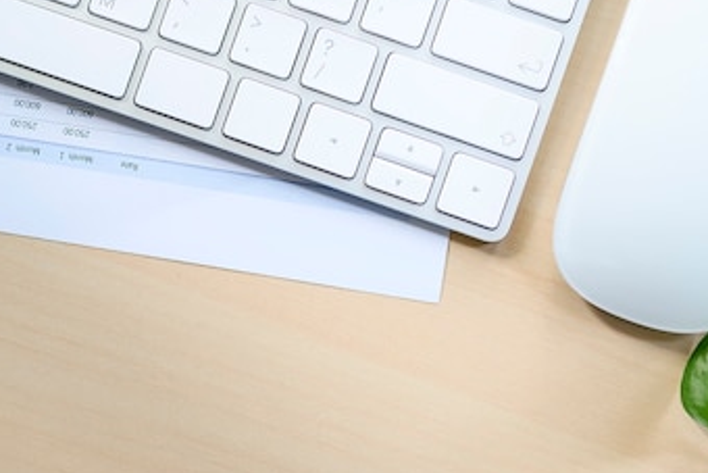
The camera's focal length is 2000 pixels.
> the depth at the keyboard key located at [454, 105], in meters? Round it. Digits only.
0.50
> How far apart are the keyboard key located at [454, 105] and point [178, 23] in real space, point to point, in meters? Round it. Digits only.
0.07
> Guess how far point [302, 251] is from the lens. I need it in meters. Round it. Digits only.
0.51
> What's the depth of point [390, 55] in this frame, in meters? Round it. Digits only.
0.50
